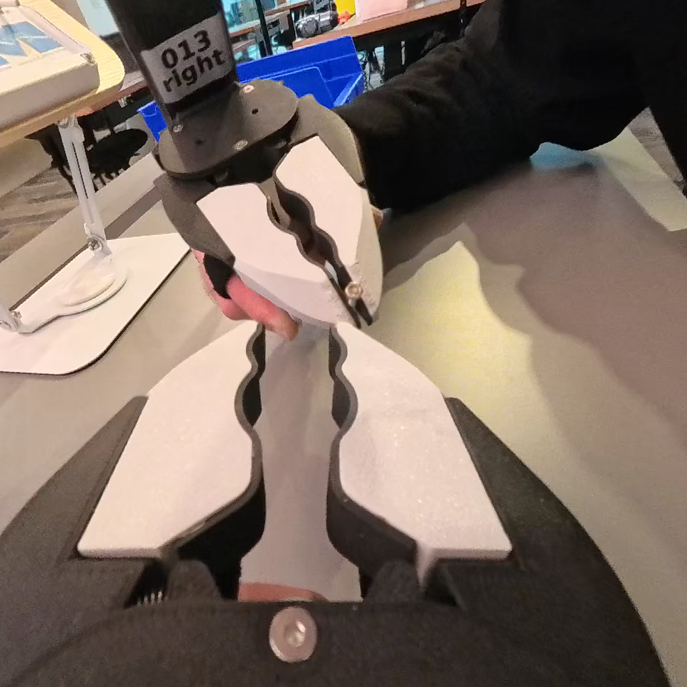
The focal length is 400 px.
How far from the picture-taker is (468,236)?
0.348 metres

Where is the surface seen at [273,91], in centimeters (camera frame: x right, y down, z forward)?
(-3.7, -12.5, 20.0)

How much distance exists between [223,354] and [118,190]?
0.705 m

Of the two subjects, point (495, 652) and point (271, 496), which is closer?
point (495, 652)

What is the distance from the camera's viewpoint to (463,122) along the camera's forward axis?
0.349 meters

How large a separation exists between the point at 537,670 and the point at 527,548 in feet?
0.064

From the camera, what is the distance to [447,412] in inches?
3.61

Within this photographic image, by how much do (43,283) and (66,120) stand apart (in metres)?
0.194

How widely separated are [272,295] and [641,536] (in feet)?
0.562

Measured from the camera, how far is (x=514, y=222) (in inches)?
13.84

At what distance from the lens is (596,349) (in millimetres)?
239

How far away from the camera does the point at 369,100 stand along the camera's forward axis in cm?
32.0

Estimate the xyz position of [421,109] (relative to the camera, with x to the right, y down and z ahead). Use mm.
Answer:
(57, -182, 328)

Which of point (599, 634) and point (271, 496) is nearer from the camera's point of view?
point (599, 634)

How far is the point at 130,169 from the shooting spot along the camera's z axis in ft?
2.407

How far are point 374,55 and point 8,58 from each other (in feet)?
11.504

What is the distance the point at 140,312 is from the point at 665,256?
402mm

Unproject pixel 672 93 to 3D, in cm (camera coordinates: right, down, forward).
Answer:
(19.5, -15.0, 27.4)

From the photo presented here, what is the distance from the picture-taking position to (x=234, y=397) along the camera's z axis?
0.090 meters

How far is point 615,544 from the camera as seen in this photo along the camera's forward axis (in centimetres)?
16.5
